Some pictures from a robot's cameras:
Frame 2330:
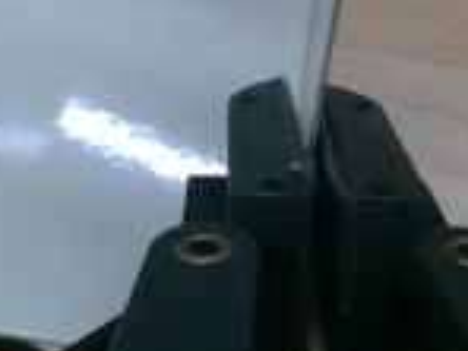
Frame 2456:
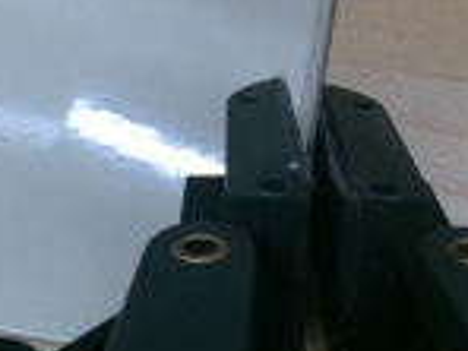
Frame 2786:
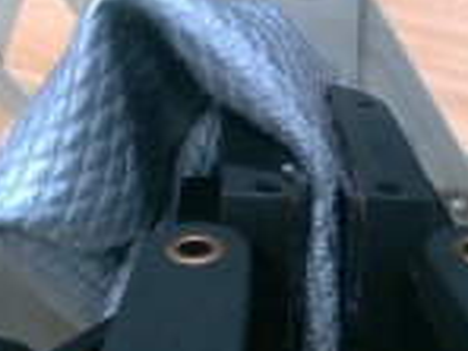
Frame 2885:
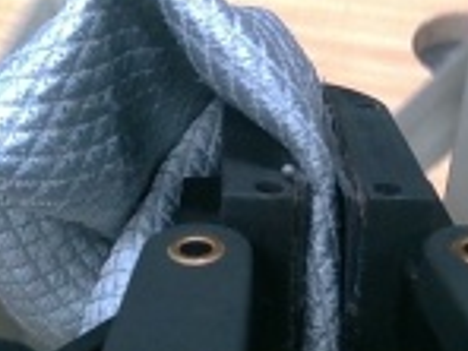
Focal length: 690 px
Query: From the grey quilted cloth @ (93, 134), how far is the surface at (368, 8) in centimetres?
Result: 26.1cm
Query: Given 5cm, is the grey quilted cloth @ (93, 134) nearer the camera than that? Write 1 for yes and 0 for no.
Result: 0
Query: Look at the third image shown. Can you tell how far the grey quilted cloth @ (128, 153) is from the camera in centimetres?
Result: 10.0cm
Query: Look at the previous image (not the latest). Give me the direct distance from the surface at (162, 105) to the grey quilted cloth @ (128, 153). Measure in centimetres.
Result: 1.1cm
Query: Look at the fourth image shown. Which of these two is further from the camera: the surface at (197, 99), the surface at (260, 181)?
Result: the surface at (197, 99)
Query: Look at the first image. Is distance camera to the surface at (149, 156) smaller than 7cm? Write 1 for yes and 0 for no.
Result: 0
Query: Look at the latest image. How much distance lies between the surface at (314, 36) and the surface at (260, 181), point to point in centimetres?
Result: 25.3cm
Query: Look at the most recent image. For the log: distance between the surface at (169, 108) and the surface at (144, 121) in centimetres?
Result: 0.6cm
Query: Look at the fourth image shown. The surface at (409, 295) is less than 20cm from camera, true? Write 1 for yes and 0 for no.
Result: 1
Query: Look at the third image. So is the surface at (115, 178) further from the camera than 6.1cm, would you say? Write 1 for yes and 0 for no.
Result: 1
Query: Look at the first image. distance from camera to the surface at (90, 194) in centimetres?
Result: 11.4cm
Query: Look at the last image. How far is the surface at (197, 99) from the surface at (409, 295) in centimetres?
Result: 5.2cm
